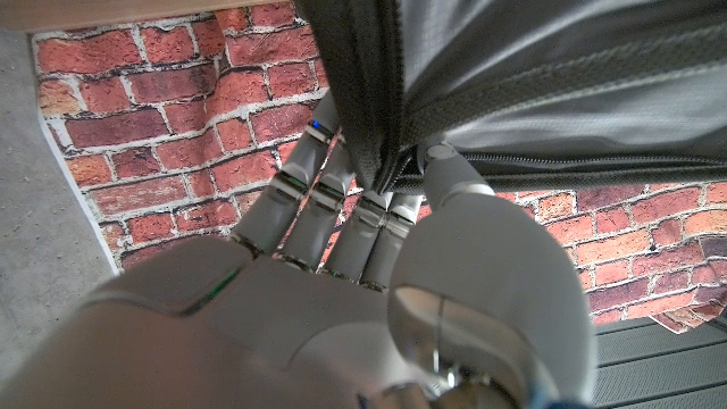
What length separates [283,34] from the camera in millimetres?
514

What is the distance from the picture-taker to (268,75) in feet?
1.655

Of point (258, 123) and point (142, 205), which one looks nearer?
point (258, 123)

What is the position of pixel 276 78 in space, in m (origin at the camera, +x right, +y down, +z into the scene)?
(-0.184, -0.250, 0.508)

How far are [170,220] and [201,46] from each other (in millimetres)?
378

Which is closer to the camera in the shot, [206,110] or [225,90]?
[225,90]

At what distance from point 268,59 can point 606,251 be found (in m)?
0.931

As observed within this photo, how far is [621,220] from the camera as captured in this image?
2.168 ft

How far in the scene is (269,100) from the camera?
0.508 metres

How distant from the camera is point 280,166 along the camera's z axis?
530 mm

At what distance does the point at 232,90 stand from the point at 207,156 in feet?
0.523

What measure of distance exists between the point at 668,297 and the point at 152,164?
4.525ft

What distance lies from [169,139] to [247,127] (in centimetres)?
22.0

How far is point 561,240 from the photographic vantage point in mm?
667

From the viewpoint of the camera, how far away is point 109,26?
1.634 feet

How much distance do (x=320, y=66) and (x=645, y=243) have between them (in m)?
0.920

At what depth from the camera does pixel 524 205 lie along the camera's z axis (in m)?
0.646

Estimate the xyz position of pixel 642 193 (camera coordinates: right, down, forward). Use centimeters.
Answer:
(71.2, -4.8, 65.6)

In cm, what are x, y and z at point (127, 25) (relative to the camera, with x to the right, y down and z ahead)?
(-47.9, -34.6, 50.3)

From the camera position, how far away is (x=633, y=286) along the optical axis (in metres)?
0.696

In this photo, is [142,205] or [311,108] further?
[142,205]
